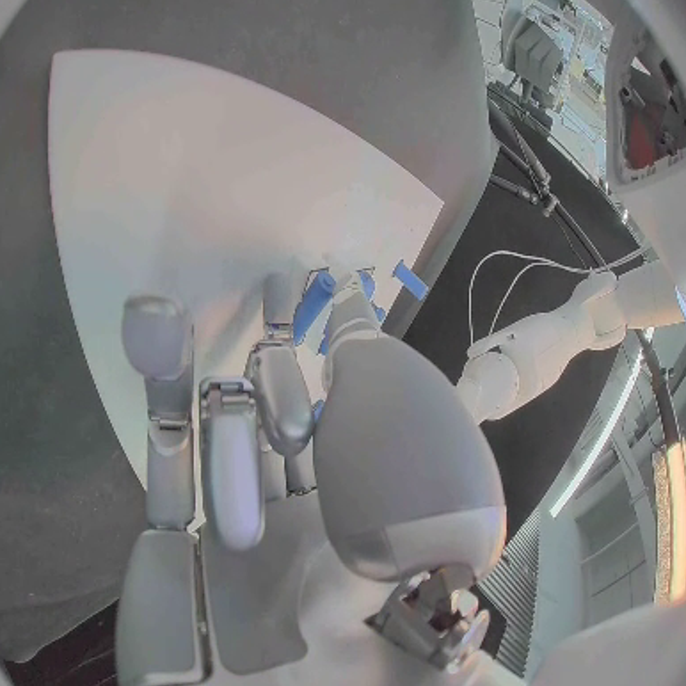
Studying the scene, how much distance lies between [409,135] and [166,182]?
0.165m

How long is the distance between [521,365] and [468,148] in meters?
0.265

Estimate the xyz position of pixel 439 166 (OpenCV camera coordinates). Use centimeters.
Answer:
(10.9, -15.6, 22.8)

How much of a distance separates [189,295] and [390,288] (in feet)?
0.863

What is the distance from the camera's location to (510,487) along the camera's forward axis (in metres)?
0.923

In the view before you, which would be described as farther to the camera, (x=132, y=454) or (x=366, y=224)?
(x=366, y=224)

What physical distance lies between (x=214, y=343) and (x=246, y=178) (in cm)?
7.0

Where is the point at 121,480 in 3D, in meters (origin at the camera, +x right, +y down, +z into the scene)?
(-0.144, 0.073, 0.104)

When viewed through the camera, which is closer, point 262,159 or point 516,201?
point 262,159

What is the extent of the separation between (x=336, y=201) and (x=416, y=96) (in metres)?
0.092

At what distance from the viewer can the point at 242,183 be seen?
0.266 feet

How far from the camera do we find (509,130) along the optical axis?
0.463 meters

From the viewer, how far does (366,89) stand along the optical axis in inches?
3.92

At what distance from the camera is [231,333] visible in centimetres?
12.2

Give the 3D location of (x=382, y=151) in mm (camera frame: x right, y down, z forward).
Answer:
(28, -101, 140)

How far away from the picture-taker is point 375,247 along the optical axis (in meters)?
0.207

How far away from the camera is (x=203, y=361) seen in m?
0.115

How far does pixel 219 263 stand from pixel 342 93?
87 mm

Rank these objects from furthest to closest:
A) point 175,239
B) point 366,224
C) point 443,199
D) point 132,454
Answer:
point 443,199, point 366,224, point 132,454, point 175,239

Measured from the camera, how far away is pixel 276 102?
0.072 m

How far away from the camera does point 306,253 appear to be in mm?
137

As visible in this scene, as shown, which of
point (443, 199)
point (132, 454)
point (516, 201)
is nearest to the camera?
point (132, 454)

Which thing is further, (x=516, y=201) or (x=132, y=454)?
(x=516, y=201)
